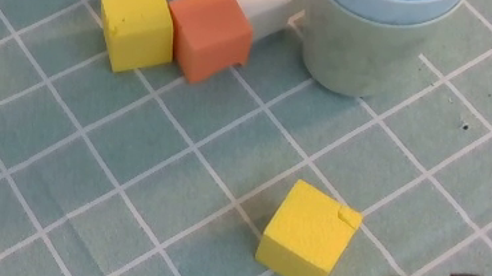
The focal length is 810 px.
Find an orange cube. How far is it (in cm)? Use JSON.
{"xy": [212, 43], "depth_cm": 43.3}
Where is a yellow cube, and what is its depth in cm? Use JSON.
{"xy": [306, 236], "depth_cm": 37.8}
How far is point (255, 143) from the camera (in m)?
0.443
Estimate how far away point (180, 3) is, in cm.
44.4
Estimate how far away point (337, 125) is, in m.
0.448
